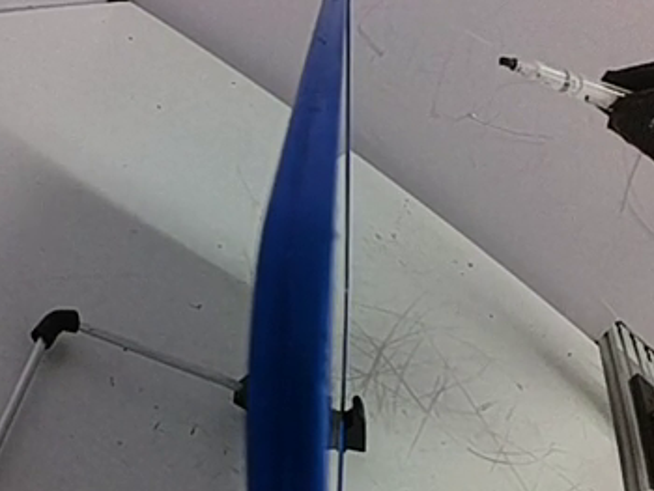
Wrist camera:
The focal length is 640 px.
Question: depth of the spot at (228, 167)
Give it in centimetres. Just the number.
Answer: 51.9

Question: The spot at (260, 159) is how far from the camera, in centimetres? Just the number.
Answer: 56.5

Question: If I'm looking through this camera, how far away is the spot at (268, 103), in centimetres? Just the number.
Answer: 68.6

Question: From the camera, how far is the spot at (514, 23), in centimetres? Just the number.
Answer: 65.9

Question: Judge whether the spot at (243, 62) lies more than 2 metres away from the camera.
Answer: no

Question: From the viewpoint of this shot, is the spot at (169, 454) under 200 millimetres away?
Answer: no

